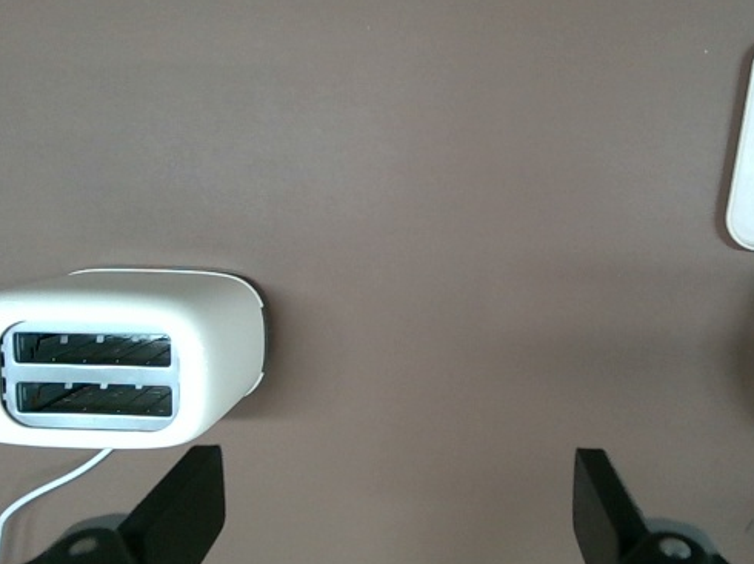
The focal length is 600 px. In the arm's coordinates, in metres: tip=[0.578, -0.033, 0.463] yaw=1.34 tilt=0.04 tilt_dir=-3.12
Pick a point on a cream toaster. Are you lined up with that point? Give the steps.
Cream toaster: pixel (102, 377)
Spot straight below the gripper: (431, 295)
Error right in the picture ≈ -0.273 m
Error up in the picture ≈ -0.049 m
Picture right, in the arm's axes = (cos(yaw), sin(yaw)) = (cos(1.34), sin(1.34)) = (0.229, 0.973)
Picture up, in the arm's axes = (-sin(yaw), cos(yaw)) = (-0.973, 0.229)
Move = error right × picture right + error up × picture up = -0.273 × (0.229, 0.973) + (-0.049) × (-0.973, 0.229) = (-0.015, -0.277) m
New position = tip + move = (0.578, -0.033) + (-0.015, -0.277) = (0.563, -0.310) m
Distance to move = √((-0.015)² + (-0.277)²) = 0.277 m
Lined up (within 0.02 m)? 0.277 ≥ 0.02, so no
